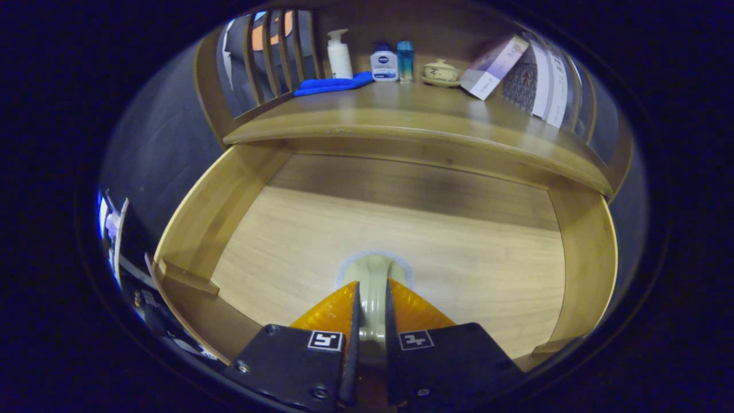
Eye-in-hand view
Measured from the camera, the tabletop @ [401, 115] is 6.0 inches away.
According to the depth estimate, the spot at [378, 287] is 5.0 inches from the camera.
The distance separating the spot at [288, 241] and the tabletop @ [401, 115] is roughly 7.9 inches.
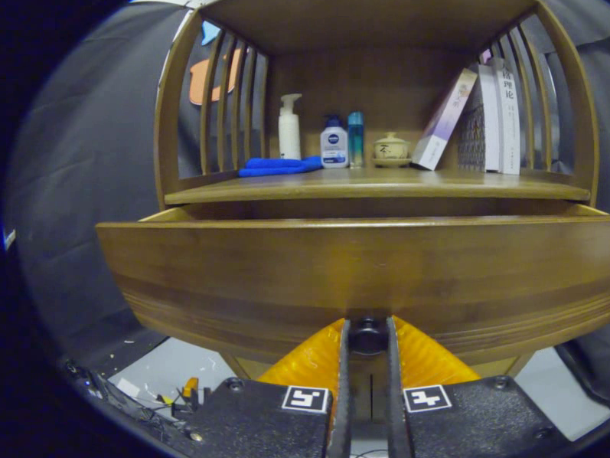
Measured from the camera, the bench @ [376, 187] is 8.7 inches away.
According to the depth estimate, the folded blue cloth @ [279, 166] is 17.5 inches from the camera.
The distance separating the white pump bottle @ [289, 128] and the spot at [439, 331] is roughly 19.4 inches.
